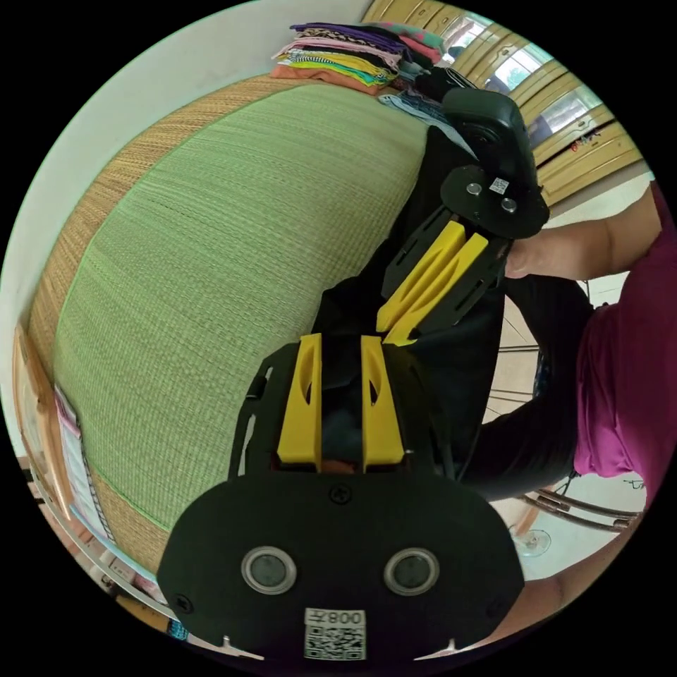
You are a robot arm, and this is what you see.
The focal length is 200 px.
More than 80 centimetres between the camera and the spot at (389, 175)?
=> No.
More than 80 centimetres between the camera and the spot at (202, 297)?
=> No.
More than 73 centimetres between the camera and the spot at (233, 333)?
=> No.
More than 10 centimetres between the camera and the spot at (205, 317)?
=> Yes.
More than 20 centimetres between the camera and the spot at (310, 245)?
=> Yes.
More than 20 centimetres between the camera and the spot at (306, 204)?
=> Yes.
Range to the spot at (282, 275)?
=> 34.4 centimetres.
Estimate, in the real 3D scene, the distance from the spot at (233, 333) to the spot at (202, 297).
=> Around 9.4 centimetres.
